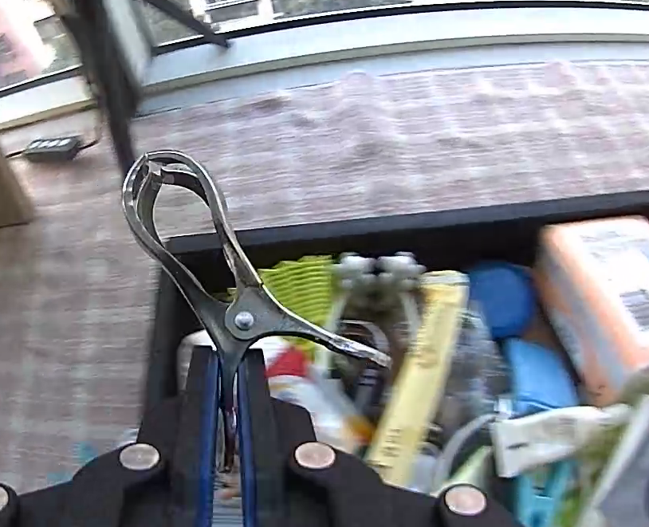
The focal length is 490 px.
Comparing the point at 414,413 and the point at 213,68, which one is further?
the point at 213,68

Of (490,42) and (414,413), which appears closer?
(414,413)

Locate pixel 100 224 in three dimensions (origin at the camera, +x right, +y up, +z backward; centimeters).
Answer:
(-17.0, 2.9, -34.7)

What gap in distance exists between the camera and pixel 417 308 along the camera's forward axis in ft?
0.85

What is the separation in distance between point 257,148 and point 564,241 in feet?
0.78

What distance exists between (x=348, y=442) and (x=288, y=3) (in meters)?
0.38

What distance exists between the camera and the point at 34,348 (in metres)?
0.29

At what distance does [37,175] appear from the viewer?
382 millimetres

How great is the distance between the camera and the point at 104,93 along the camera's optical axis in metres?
0.30

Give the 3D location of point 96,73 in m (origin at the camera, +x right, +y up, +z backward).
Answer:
(-0.152, 0.130, -0.289)

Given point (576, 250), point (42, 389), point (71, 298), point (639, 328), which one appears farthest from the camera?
point (71, 298)

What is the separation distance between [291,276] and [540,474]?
0.515 ft

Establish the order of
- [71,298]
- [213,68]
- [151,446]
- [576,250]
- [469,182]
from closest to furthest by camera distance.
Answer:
[151,446], [576,250], [71,298], [469,182], [213,68]

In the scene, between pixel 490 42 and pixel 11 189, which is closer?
pixel 11 189

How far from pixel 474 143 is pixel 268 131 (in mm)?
166

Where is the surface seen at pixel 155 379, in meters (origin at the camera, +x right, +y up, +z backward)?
(-0.084, -0.060, -0.235)

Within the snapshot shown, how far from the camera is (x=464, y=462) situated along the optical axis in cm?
19.9

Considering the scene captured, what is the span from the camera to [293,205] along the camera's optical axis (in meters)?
0.34

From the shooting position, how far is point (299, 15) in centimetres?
42.6

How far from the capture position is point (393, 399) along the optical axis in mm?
212

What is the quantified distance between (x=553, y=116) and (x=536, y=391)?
25.6 centimetres

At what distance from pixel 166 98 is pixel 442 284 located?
0.31m

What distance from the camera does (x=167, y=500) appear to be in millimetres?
72
